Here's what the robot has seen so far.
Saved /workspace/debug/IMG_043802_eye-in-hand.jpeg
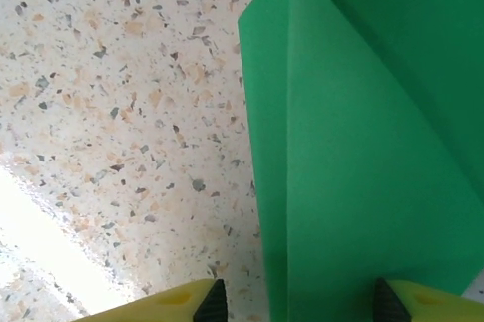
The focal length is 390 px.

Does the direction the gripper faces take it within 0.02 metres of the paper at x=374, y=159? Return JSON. {"answer": false}
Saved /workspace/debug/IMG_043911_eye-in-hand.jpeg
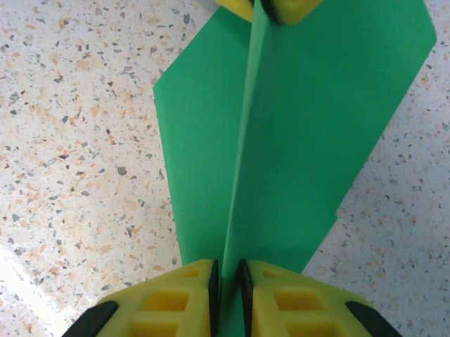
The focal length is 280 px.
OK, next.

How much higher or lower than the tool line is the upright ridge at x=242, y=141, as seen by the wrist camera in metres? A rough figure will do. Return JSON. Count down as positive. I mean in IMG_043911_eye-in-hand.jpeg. {"down_m": -0.03}
